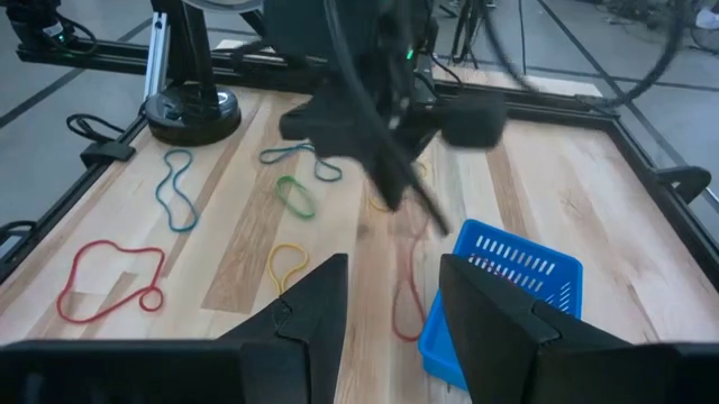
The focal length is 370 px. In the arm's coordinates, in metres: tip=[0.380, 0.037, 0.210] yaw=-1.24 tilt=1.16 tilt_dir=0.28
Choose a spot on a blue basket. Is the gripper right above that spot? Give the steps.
Blue basket: at (545, 271)
Spot straight below the gripper: below the image
Error right in the image ~ 0.192 m
Error up in the image ~ 0.142 m
Image right, in the arm's axes = (cos(yaw), sin(yaw)) = (cos(-1.24), sin(-1.24)) = (0.325, -0.946)
Image up, in the arm's axes = (-sin(yaw), cos(yaw)) = (0.946, 0.325)
Move = error right * image right + error up * image up = 0.192 * (0.325, -0.946) + 0.142 * (0.946, 0.325) = (0.197, -0.135) m
Target = tip + move = (0.380, 0.037) + (0.197, -0.135) = (0.577, -0.098) m
Distance to move = sqrt(0.197**2 + (-0.135)**2) = 0.239 m
Lined up (within 0.02 m)? 0.239 >= 0.02, so no
